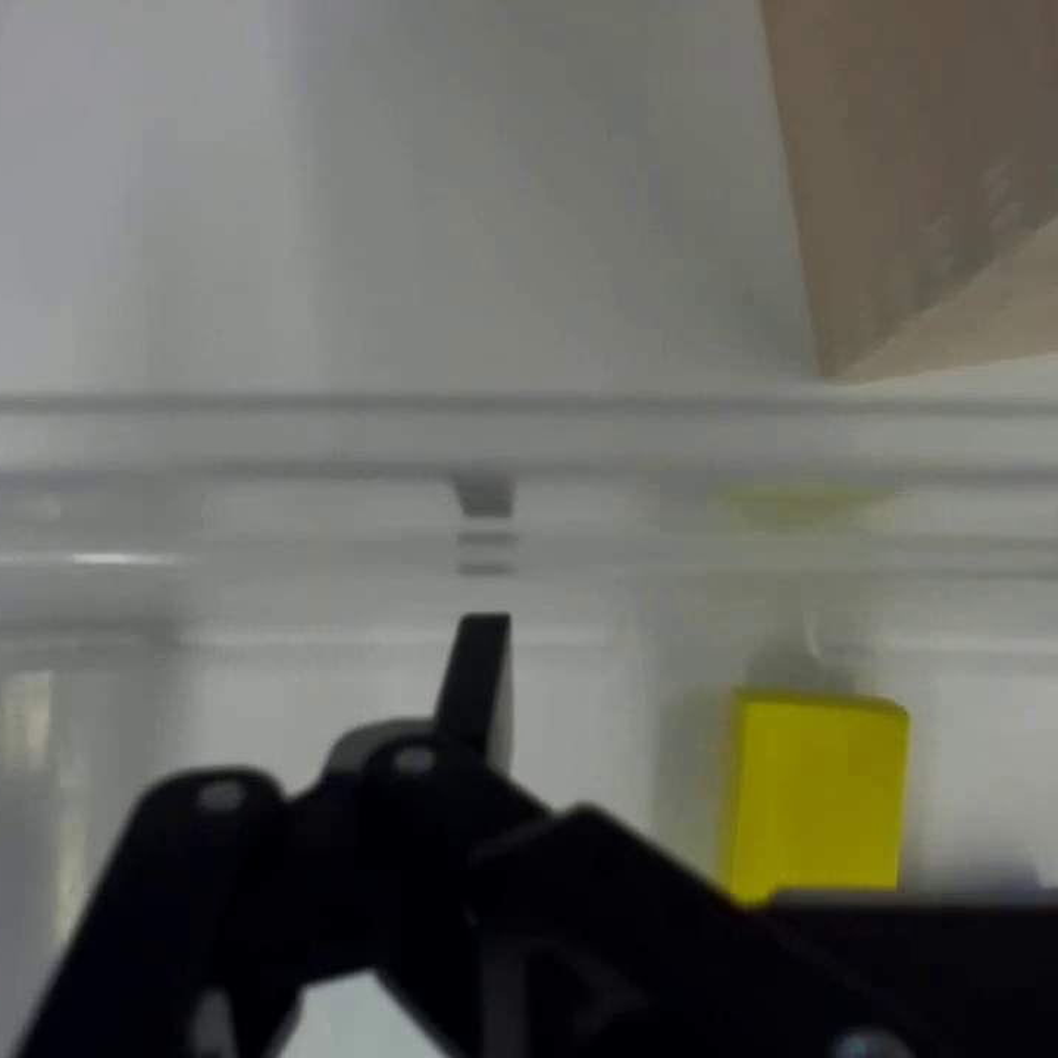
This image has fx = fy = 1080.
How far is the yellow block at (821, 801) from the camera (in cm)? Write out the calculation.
True size: about 3.2 cm
Edges: (725, 794), (903, 807)
Apparent size = sqrt((903 - 725)^2 + (807 - 794)^2) = 178 px
Depth = focal length * true size / apparent size = 1080 * 3.2 / 178 = 19.4 cm
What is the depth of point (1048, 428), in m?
0.206
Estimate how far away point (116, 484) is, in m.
0.201
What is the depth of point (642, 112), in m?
0.205
